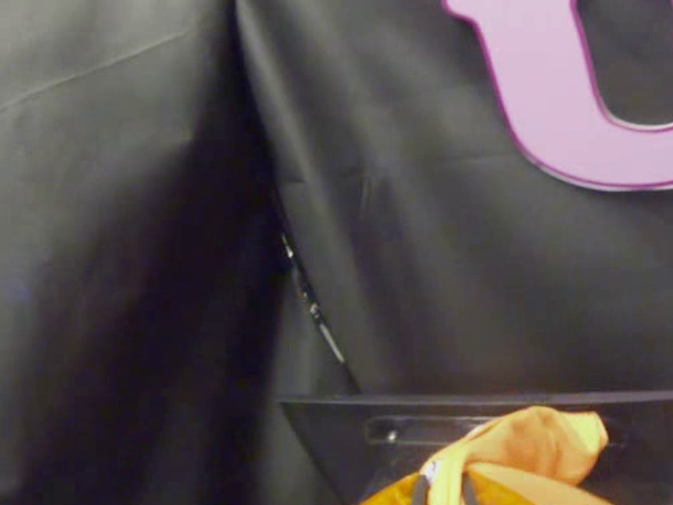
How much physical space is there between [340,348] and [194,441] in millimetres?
222

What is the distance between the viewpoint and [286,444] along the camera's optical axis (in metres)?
0.482

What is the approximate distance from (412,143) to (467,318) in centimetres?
25.1

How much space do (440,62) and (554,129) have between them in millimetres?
143

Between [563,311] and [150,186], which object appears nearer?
[150,186]

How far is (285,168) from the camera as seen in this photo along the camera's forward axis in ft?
1.516

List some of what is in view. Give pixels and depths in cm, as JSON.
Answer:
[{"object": "dark panel", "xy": [653, 440], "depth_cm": 20.7}]

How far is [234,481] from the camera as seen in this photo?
42.4 centimetres

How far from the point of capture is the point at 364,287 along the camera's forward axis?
50.0 centimetres

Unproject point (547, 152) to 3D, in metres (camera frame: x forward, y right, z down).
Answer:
(0.399, 0.207, -0.123)

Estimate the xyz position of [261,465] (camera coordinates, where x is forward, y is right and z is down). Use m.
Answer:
(0.452, -0.102, 0.275)

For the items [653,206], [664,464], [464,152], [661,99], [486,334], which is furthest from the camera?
[486,334]

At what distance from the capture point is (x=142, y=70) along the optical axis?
1.154 feet

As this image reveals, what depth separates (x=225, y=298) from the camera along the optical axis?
1.444 ft

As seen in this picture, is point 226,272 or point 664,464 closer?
point 664,464

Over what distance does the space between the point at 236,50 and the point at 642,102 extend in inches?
16.18

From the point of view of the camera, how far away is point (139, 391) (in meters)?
0.359

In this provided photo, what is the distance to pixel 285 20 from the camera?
0.425m
